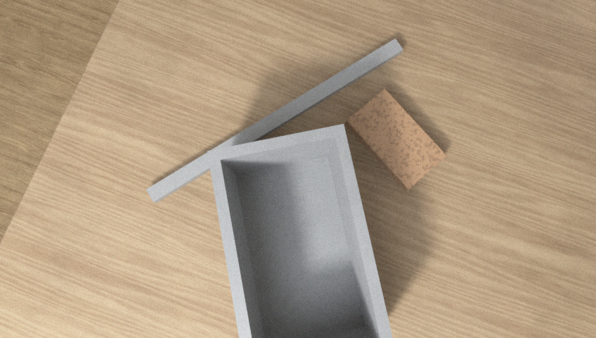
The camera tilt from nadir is 9°.
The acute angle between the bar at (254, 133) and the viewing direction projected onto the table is 57°.
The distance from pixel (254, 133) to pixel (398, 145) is 111 mm.
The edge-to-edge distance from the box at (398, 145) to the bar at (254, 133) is 20 mm.
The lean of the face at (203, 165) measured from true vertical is 90°.
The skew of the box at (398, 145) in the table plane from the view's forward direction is 41°.
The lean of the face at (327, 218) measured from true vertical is 90°.
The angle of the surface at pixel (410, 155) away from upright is 90°.
